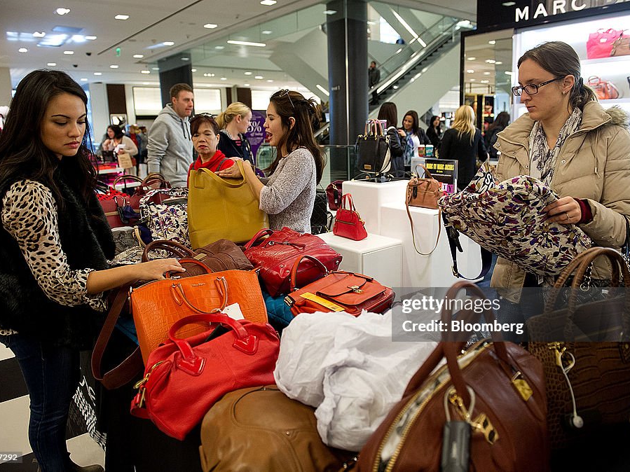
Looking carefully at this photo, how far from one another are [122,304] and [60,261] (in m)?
0.22

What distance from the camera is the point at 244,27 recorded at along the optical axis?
11.2 m

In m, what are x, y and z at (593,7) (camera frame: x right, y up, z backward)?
(2.99, 2.45, -5.38)

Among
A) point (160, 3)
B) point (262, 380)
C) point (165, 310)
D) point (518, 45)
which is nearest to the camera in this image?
point (262, 380)

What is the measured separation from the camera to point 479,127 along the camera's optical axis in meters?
8.36

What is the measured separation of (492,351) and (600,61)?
5950 mm

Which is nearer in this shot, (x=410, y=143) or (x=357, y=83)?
(x=410, y=143)

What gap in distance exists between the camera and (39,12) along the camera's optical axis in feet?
31.1

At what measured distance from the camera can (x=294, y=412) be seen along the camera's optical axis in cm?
107

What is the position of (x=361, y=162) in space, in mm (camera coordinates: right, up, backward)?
(370, 581, -3970)

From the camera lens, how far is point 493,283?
1.83 meters

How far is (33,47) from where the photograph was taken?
43.8ft

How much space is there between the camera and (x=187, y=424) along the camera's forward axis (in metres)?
1.21

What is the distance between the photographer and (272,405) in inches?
43.0

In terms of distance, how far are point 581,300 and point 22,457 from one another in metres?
2.42

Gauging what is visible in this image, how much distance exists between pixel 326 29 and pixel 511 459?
30.3 feet

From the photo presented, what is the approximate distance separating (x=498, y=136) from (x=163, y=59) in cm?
1552

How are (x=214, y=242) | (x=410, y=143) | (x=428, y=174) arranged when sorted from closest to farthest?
(x=214, y=242), (x=428, y=174), (x=410, y=143)

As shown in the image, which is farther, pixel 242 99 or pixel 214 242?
pixel 242 99

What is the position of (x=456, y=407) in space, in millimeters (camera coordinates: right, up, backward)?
(217, -264, -772)

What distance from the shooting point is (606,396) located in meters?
0.96

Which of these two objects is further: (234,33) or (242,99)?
(242,99)

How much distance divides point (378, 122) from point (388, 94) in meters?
7.17
